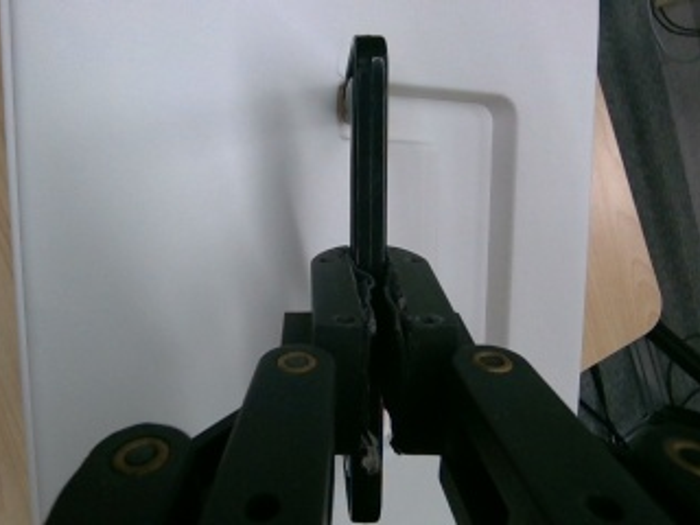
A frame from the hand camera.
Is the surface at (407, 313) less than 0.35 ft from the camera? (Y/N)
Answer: Y.
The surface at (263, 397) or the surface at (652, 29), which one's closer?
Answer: surface at (263, 397)
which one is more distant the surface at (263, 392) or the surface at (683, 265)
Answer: surface at (683, 265)
